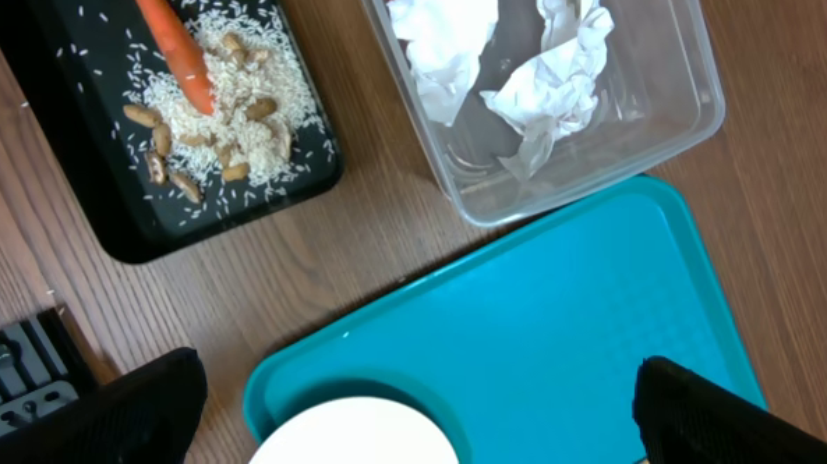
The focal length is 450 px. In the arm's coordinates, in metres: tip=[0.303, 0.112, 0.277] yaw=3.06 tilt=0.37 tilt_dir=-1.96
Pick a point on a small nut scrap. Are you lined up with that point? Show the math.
Small nut scrap: at (145, 116)
Spot straight below the gripper: (380, 218)
Offset right in the picture ≈ -0.179 m
Offset up in the picture ≈ 0.079 m
Picture right, in the arm's axes = (cos(yaw), sin(yaw)) = (cos(3.06), sin(3.06)) = (-0.997, 0.082)
Picture up, in the arm's axes = (-sin(yaw), cos(yaw)) = (-0.082, -0.997)
Move = offset right × picture right + offset up × picture up = -0.179 × (-0.997, 0.082) + 0.079 × (-0.082, -0.997) = (0.172, -0.093) m
Goal = tip + move = (0.303, 0.112) + (0.172, -0.093) = (0.475, 0.019) m
Distance to move = √(0.172² + (-0.093)²) = 0.196 m
Lined up (within 0.02 m)? 0.196 ≥ 0.02, so no
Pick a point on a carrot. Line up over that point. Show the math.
Carrot: at (179, 48)
Spot straight below the gripper: (380, 218)
Offset right in the picture ≈ -0.145 m
Offset up in the picture ≈ 0.126 m
Picture right, in the arm's axes = (cos(yaw), sin(yaw)) = (cos(3.06), sin(3.06)) = (-0.997, 0.082)
Picture up, in the arm's axes = (-sin(yaw), cos(yaw)) = (-0.082, -0.997)
Move = offset right × picture right + offset up × picture up = -0.145 × (-0.997, 0.082) + 0.126 × (-0.082, -0.997) = (0.134, -0.138) m
Goal = tip + move = (0.303, 0.112) + (0.134, -0.138) = (0.437, -0.026) m
Distance to move = √(0.134² + (-0.138)²) = 0.192 m
Already lined up (within 0.02 m)? 0.192 ≥ 0.02, so no
